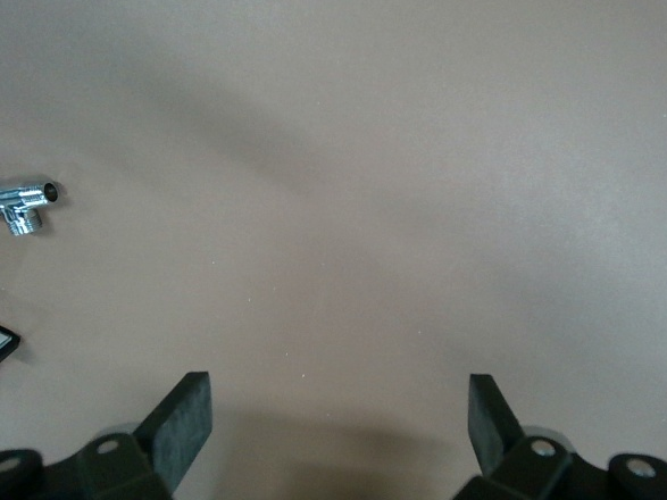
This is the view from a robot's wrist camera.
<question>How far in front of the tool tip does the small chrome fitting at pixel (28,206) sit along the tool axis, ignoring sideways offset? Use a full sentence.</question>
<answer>Along where the gripper points, the separation between its tips and the small chrome fitting at pixel (28,206) is 6.4 inches.</answer>
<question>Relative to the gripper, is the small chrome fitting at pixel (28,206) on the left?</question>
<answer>yes</answer>
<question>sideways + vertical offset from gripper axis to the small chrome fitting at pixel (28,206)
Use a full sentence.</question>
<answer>In the gripper frame, pointing the fingers straight at the small chrome fitting at pixel (28,206) calls for a shift of 9.4 inches left and 2.6 inches up.</answer>
